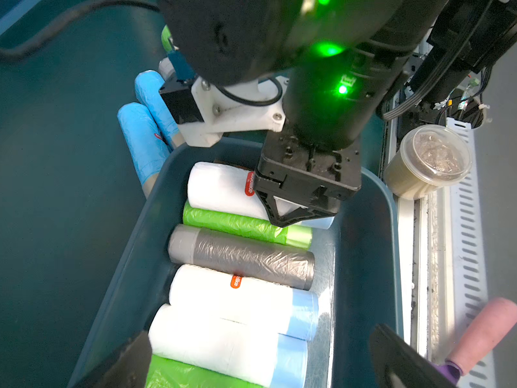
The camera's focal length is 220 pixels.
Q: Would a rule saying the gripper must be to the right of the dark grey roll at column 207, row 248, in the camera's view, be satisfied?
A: Yes.
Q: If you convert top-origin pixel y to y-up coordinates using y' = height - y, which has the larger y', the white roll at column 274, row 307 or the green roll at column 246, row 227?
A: The green roll.
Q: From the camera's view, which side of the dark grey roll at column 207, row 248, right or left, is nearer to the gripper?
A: Right.
